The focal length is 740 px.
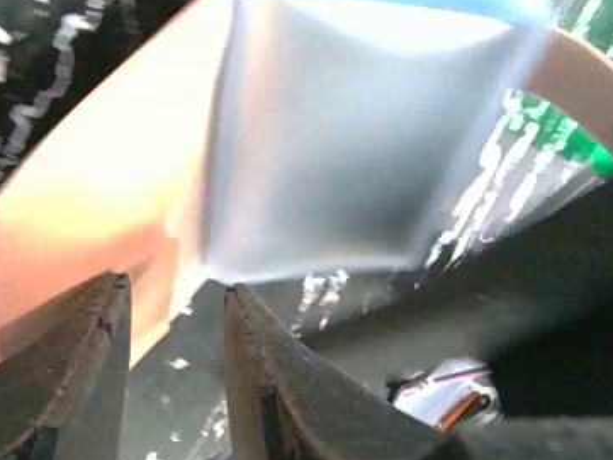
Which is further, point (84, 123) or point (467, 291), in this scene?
point (467, 291)

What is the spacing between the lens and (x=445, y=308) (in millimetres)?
165

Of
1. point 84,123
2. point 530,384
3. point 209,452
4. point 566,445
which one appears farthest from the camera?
point 209,452

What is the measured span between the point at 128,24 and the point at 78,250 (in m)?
0.043

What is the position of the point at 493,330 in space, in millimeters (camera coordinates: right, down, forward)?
(39, 21, 168)

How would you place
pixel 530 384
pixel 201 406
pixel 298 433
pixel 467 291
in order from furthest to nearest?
pixel 201 406, pixel 530 384, pixel 467 291, pixel 298 433

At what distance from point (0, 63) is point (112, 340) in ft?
0.160

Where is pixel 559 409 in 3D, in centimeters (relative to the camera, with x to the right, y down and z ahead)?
(5.7, 4.1, 18.1)

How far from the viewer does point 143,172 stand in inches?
5.24

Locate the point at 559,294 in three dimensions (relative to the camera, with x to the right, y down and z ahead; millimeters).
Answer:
(50, 13, 159)

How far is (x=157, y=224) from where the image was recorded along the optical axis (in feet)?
0.479

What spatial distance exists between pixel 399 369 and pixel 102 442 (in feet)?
0.295

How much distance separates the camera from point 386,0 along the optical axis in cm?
12.4

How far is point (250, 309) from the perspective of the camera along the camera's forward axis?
0.124 m

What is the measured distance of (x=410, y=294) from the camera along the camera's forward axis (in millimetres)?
168

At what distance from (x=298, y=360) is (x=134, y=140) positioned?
0.166 feet

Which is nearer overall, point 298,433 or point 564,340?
point 298,433

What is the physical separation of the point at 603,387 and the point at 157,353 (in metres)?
0.122

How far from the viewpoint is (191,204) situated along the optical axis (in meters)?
0.150

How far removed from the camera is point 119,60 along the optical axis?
0.444ft

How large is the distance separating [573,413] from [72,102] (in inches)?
5.10

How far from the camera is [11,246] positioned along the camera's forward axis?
11.0 centimetres

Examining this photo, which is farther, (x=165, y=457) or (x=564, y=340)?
(x=165, y=457)
